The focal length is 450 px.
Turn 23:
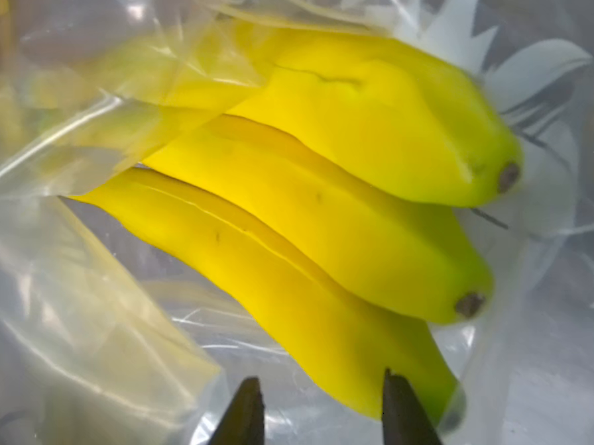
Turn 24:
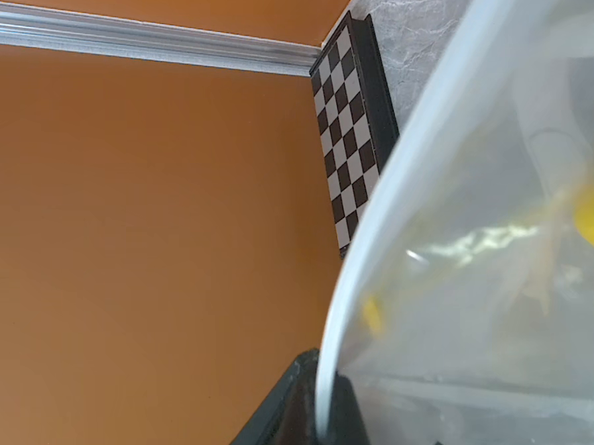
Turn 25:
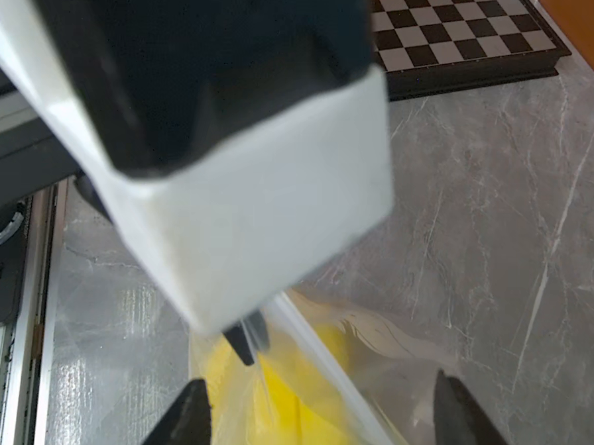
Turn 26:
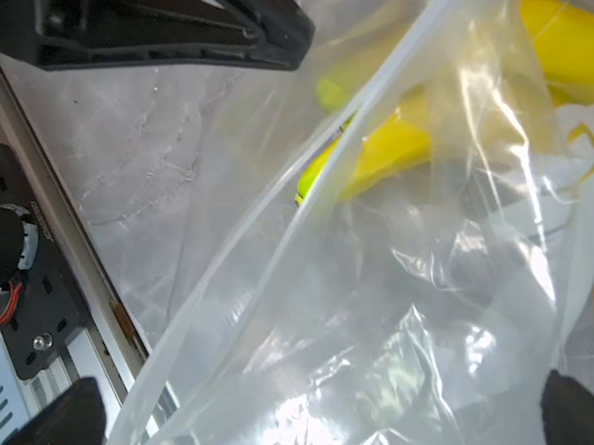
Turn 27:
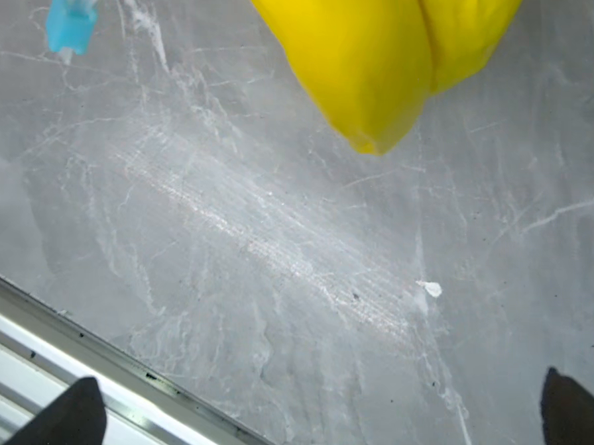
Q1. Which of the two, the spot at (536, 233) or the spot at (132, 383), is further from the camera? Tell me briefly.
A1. The spot at (132, 383) is the farther one.

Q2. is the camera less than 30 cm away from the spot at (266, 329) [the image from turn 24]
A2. nope

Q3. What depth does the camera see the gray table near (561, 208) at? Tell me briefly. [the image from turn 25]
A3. Maybe 49.3 cm.

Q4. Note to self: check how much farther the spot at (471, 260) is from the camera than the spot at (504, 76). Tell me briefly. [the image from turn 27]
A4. About 3.0 cm further away.

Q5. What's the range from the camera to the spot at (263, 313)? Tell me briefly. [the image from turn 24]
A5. About 71.2 cm.

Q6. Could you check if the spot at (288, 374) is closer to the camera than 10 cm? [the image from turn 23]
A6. nope

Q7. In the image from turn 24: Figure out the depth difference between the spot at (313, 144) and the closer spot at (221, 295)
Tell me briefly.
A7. My estimate is 12.8 cm.

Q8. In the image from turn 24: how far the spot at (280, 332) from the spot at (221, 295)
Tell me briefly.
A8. Best guess: 10.4 cm.

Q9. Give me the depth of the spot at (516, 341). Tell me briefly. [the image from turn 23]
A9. That's 15.7 cm.

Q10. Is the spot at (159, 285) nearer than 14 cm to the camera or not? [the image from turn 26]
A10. nope

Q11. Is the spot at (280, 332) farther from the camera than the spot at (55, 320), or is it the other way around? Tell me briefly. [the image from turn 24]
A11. The spot at (280, 332) is further.

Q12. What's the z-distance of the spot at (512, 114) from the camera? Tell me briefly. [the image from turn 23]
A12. Around 14.4 cm.

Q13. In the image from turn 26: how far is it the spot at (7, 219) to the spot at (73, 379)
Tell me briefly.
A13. It's about 12.9 cm.

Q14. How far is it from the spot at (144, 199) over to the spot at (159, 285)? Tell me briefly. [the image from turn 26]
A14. Looks like 6.6 cm.

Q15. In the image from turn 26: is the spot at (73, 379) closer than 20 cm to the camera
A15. nope

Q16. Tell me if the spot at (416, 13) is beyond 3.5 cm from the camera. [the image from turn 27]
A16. yep

